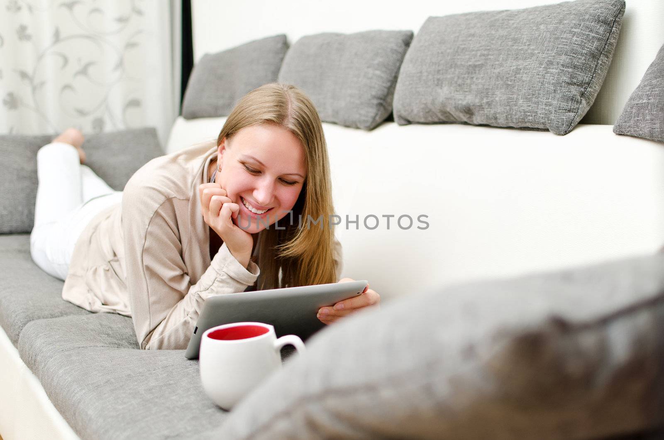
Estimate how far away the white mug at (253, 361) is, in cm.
75.5
